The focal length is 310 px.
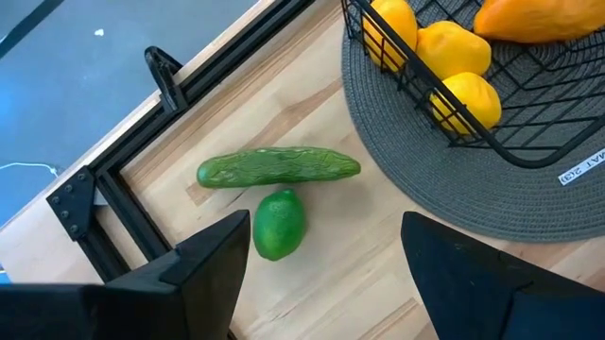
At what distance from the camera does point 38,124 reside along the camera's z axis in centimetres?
138.6

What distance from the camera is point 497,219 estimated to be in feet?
0.967

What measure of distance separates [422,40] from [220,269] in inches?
11.23

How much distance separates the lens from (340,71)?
328 mm

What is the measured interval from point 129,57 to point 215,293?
1.579 m

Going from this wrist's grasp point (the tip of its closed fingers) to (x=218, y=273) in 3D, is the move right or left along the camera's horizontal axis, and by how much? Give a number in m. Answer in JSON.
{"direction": "left", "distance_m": 0.031}

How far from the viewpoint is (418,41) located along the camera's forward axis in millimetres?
286

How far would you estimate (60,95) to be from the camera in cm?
138.2

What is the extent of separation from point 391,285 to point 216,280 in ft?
0.881

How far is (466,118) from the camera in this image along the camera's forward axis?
0.195 meters

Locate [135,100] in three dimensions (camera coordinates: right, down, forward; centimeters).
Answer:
(-73.7, -31.5, 132.7)

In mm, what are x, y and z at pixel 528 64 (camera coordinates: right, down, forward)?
(223, -107, 300)

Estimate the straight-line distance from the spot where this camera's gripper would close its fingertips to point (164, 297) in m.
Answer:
0.067

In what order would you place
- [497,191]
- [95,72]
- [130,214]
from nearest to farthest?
[497,191], [130,214], [95,72]

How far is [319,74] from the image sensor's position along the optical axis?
33.1 centimetres

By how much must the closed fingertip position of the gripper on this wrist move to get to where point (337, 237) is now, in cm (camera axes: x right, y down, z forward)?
(2.3, 4.8, 20.6)

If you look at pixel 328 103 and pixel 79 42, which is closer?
pixel 328 103

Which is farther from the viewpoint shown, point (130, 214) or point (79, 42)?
point (79, 42)

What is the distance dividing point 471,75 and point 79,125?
1593 millimetres

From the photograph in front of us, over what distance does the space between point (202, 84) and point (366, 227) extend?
0.232m

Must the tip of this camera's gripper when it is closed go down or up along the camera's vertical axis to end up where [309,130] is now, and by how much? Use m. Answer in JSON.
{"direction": "up", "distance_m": 0.064}

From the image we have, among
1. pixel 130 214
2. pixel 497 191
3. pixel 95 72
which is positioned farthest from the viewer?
pixel 95 72

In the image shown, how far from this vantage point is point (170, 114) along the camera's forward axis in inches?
13.01

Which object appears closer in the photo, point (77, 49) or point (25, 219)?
point (25, 219)

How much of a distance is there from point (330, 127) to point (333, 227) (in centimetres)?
10.5

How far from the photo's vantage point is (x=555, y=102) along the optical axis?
0.964ft

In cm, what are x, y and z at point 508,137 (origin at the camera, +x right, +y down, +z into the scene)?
(20.0, -3.5, 29.9)
